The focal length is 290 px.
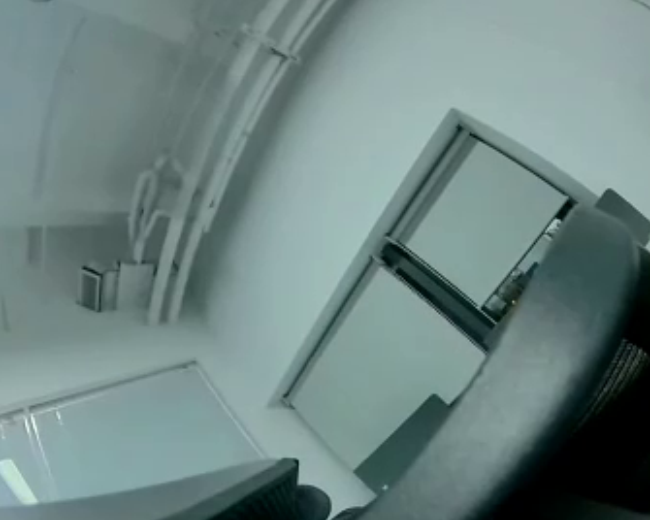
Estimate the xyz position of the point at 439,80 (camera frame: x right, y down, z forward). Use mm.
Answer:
(506, -873, 1271)

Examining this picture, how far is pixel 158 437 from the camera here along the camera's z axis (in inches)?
55.91

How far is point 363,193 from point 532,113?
850 mm

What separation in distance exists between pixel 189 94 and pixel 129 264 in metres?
1.256

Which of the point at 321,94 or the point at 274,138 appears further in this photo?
the point at 274,138

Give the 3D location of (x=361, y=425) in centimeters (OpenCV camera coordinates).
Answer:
(20.9, 101.8, 160.5)

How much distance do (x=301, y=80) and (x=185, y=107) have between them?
86.1 centimetres

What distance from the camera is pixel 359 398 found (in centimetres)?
161.9

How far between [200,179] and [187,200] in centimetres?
19.0

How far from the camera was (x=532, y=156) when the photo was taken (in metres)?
1.055

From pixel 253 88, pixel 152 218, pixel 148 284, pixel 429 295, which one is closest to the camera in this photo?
pixel 429 295

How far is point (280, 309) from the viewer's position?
6.018ft

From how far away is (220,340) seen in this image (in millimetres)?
2252

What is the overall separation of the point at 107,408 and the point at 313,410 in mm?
1308

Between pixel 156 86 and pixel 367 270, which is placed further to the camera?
pixel 156 86

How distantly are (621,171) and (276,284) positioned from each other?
1.841m

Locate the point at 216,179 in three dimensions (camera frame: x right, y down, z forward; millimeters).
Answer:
(-673, -508, 1831)

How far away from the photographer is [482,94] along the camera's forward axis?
45.23 inches

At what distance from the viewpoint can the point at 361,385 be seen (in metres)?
1.618

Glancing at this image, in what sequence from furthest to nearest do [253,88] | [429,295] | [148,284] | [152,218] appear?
[148,284] > [152,218] > [253,88] > [429,295]

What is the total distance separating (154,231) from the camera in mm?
2062

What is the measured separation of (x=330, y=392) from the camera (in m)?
1.754

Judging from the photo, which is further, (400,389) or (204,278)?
(204,278)
